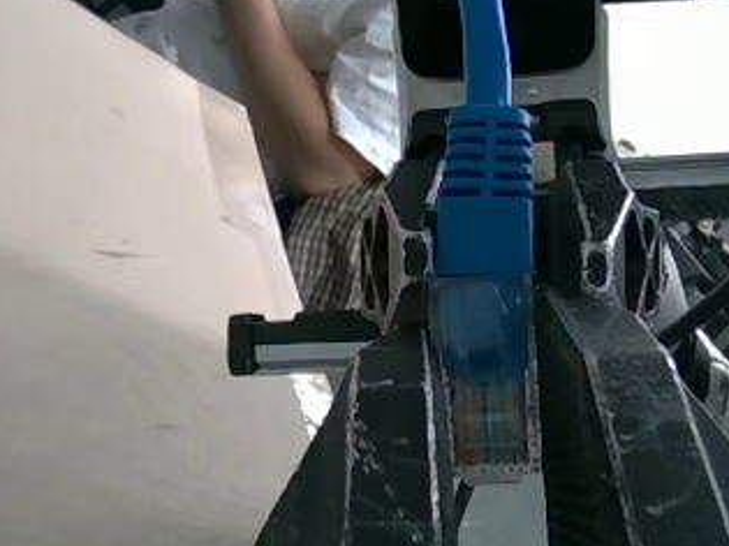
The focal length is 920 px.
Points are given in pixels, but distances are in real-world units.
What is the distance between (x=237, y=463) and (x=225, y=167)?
27.6cm

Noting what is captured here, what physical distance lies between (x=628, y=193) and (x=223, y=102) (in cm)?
66.9

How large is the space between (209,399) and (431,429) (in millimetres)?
280

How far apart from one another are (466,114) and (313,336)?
0.088 m

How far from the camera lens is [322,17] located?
916mm

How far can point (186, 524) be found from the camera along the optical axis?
0.911 ft

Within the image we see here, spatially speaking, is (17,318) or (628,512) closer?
(628,512)

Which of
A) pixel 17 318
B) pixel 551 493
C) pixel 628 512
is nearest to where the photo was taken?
pixel 628 512

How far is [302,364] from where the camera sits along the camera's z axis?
0.605 ft

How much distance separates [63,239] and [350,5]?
60.4 centimetres

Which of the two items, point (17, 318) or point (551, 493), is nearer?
point (551, 493)

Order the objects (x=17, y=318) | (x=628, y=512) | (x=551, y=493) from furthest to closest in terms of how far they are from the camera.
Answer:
(x=17, y=318), (x=551, y=493), (x=628, y=512)

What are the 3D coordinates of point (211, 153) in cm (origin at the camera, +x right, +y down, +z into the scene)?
(-9.3, -7.3, 56.5)

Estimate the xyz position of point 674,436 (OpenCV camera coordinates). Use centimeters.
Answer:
(2.3, 1.2, 6.7)

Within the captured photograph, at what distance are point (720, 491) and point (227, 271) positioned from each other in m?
0.390

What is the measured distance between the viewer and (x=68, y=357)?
0.307 meters

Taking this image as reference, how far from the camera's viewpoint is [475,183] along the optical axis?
100mm

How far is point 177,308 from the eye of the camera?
38.2cm

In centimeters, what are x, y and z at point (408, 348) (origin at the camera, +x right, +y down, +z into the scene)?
(0.4, 0.7, 8.6)

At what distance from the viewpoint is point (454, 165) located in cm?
10.2

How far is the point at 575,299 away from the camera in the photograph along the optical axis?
9.5 centimetres

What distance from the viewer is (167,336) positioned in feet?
1.177
